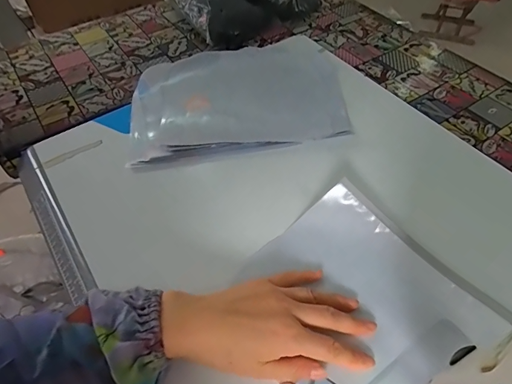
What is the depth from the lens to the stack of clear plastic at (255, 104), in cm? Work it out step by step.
Edge pixels: (130, 120), (341, 88)
Physical size across the line of sight ~ 33.4 cm
Size in the image = sqrt((341 - 130)**2 + (120 - 88)**2) = 213 px
Focal length ~ 360 px
Depth = focal length * physical size / size in the image = 360 * 33.4 / 213 = 56.5 cm
